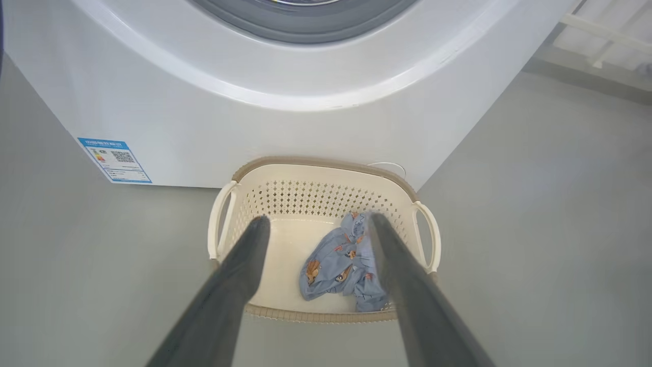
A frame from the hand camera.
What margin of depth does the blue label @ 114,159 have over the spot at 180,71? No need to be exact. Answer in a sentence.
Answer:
The gap is 4 inches.
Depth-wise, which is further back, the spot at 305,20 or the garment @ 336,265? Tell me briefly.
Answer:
Probably the garment @ 336,265.
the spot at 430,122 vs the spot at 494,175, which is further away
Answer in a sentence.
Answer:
The spot at 494,175 is deeper.
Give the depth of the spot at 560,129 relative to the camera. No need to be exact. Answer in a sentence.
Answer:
It's about 34 inches away.
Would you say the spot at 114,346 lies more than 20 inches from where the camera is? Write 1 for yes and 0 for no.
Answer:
0
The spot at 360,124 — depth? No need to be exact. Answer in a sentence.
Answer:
It's 14 inches away.
